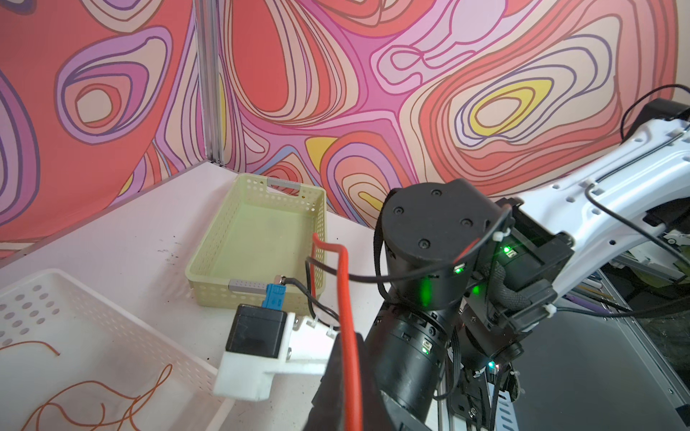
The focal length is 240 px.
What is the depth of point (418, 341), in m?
0.169
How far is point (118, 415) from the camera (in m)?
0.283
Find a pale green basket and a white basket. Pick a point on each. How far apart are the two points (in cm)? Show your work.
Pale green basket: at (255, 246), depth ≈ 52.5 cm
White basket: at (113, 351), depth ≈ 32.5 cm
Gap across the image ≈ 15.7 cm
Depth gap = 52.5 − 32.5 = 20.0 cm
Straight-line distance = √(gap across the image² + depth gap²) = √(15.7² + 20.0²) = 25.4 cm
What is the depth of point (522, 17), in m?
0.435
